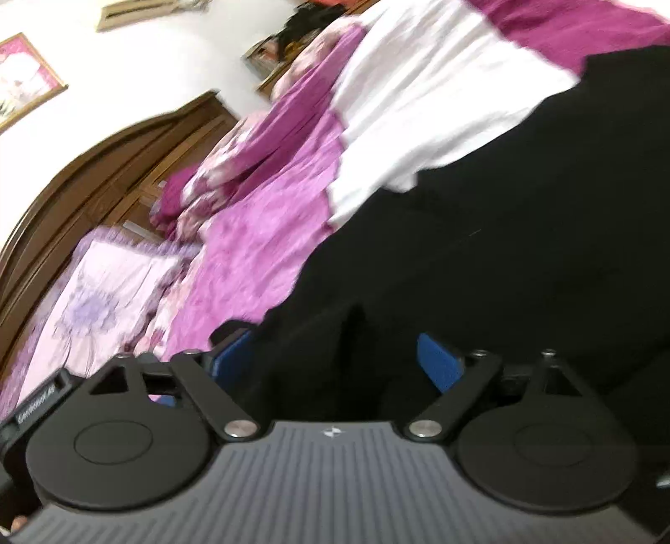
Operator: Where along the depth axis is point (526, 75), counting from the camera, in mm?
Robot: 239
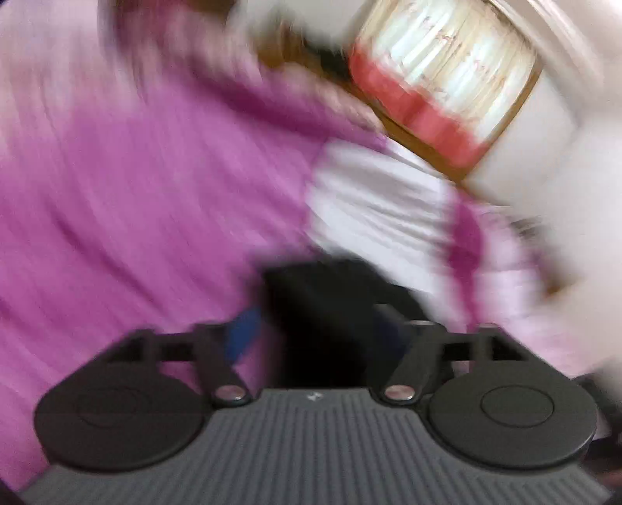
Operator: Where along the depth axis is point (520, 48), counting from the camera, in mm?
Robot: 1918
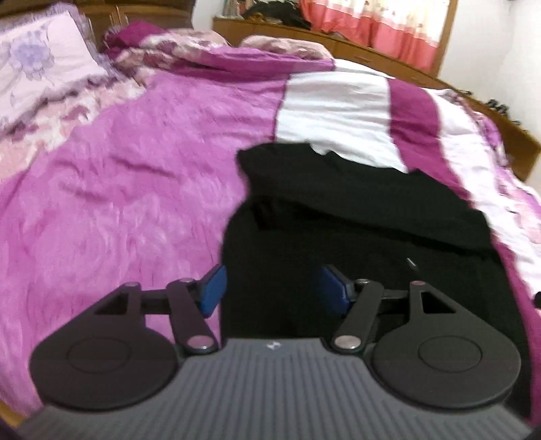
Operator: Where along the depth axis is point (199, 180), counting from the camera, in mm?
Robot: 330
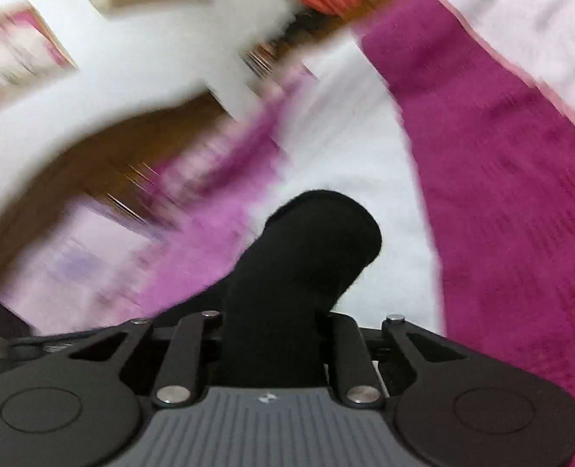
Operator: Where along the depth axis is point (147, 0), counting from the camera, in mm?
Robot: 1918
